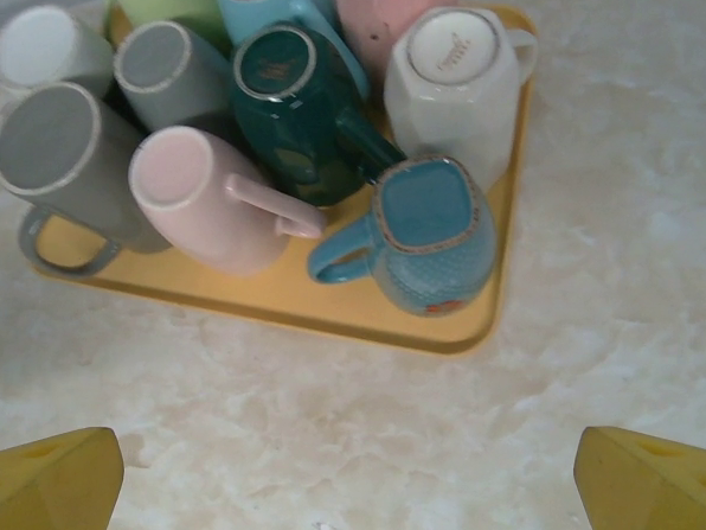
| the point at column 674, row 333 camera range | 0.291 m |
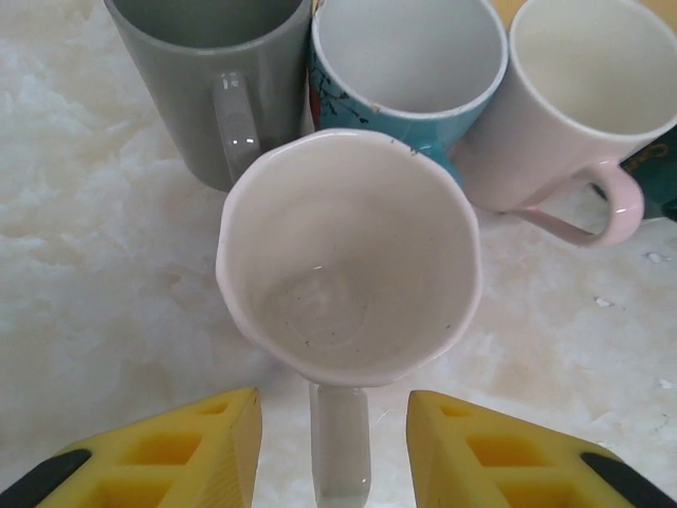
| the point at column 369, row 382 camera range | 0.116 m |
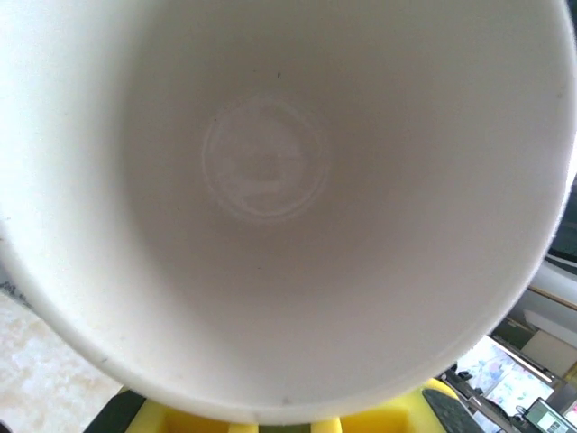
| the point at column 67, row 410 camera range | 0.479 m |
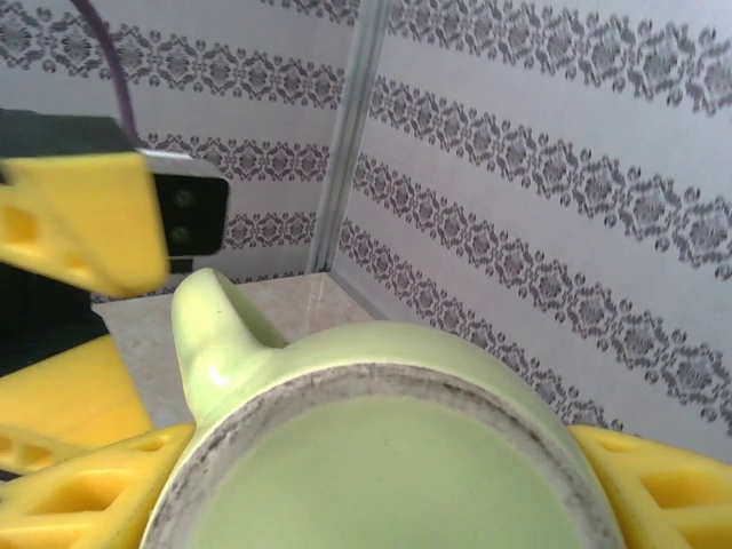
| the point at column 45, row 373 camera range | 0.153 m |
